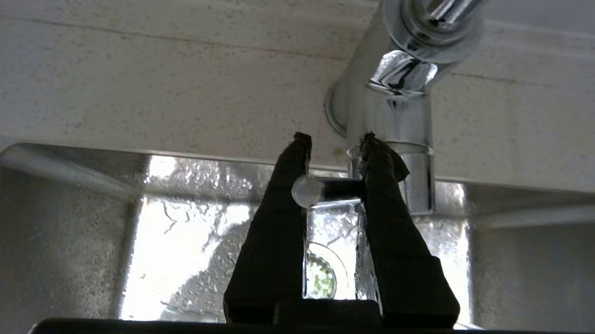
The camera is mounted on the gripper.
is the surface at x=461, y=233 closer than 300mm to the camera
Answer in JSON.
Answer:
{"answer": false}
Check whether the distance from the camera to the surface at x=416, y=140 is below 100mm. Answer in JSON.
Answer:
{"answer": false}
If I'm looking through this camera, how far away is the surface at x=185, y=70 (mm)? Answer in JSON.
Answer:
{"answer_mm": 213}
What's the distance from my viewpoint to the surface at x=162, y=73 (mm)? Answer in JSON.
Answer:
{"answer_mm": 212}
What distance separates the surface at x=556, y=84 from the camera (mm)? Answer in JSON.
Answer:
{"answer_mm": 235}
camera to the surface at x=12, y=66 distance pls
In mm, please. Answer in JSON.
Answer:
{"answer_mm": 205}
